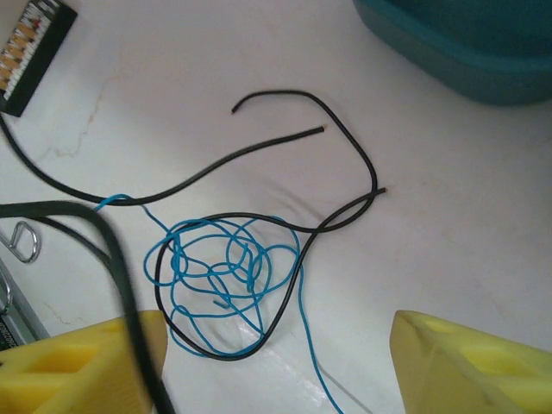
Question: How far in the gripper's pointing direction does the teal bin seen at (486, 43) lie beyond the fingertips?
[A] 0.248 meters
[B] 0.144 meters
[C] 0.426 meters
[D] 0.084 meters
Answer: B

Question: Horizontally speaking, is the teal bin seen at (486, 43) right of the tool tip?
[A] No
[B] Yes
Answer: B

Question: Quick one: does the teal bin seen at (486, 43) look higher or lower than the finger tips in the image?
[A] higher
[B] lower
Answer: A

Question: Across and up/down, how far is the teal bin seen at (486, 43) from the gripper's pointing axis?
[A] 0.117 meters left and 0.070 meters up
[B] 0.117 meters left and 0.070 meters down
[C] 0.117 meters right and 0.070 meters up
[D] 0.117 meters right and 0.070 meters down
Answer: C

